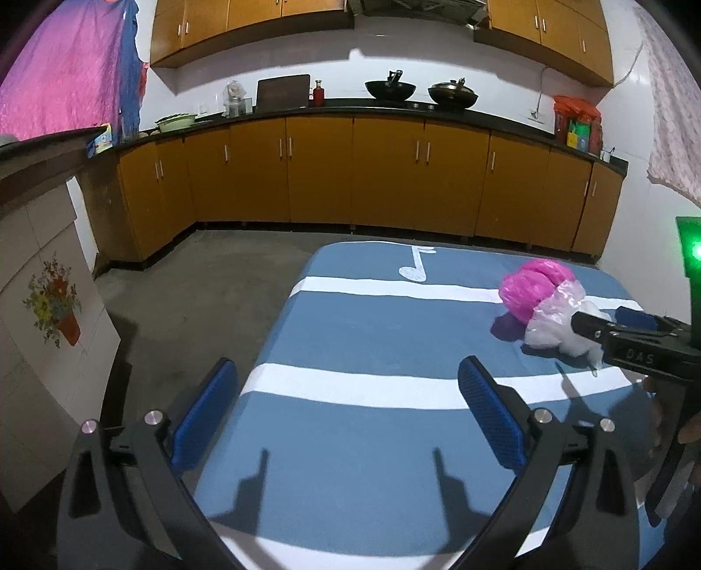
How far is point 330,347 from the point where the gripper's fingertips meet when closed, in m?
0.089

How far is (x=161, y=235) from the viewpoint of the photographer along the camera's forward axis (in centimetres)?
135.6

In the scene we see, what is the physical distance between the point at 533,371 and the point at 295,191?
1.518 meters

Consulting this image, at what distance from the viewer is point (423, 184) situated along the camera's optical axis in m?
1.364

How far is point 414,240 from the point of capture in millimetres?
1527

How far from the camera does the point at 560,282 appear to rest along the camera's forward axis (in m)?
0.209

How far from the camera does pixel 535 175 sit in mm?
1192

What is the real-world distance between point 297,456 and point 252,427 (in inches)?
1.47

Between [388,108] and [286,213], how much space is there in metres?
0.858

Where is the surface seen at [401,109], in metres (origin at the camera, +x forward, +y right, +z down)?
(1.149, 0.267, -0.915)

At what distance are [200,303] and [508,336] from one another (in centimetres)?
118.7

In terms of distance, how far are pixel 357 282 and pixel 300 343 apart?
0.107 meters

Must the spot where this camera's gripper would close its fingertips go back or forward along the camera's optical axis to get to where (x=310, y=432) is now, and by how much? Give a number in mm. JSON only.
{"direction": "forward", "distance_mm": 23}

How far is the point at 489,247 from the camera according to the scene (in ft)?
4.973

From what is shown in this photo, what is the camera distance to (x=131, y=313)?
0.988 meters

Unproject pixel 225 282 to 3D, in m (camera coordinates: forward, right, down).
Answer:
(1.213, -0.601, -0.022)

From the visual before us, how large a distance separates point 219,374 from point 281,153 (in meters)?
1.537

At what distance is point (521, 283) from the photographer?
0.203 metres

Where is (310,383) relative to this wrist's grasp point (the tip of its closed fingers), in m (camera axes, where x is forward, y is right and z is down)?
(0.056, -0.028, 0.036)

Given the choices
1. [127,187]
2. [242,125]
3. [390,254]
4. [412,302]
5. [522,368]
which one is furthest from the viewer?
[242,125]

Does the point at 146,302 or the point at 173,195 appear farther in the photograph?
the point at 173,195

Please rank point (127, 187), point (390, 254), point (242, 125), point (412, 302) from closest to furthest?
point (412, 302) → point (390, 254) → point (127, 187) → point (242, 125)

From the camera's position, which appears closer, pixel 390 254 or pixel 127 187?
pixel 390 254

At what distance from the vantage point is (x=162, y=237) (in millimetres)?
1363

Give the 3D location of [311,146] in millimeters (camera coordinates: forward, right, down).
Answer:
(1322, -208, -772)

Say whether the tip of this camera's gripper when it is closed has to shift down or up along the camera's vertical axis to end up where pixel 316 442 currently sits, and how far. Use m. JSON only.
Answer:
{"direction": "down", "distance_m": 0.062}

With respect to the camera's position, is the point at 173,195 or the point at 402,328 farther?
the point at 173,195
